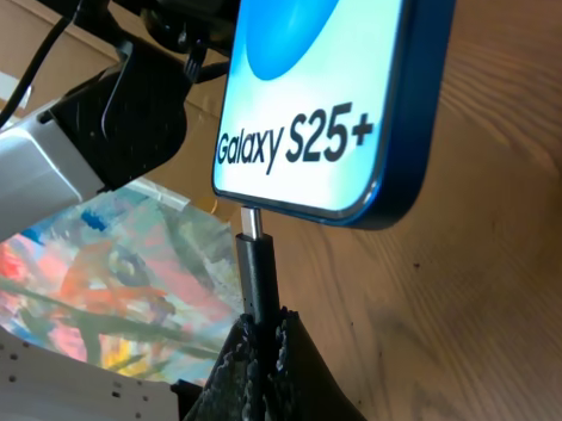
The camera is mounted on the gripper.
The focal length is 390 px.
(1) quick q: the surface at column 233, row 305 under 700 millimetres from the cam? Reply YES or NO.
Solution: NO
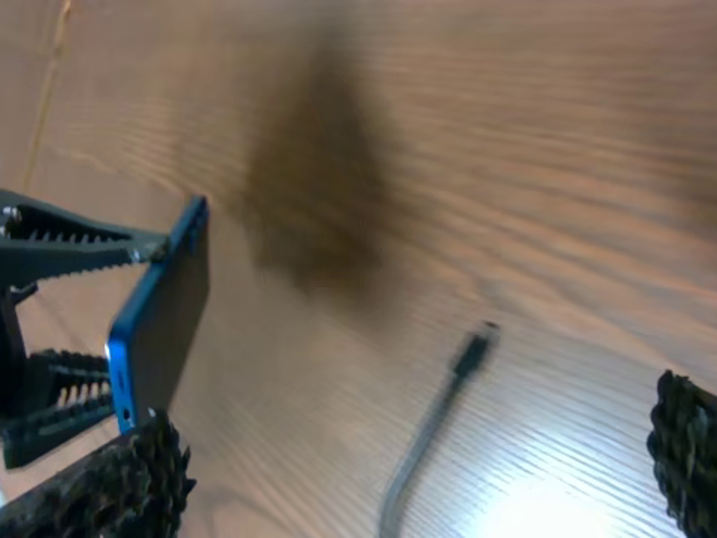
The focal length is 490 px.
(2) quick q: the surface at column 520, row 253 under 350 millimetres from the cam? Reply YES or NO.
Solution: YES
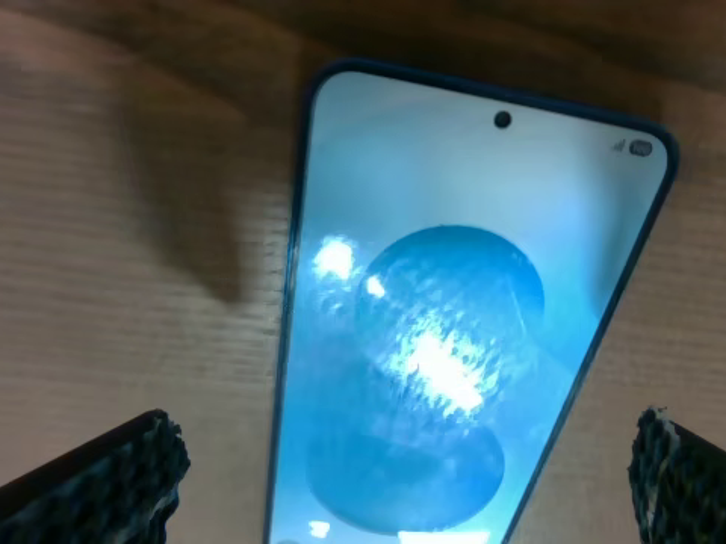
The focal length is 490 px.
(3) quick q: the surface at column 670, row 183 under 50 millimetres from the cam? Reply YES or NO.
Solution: NO
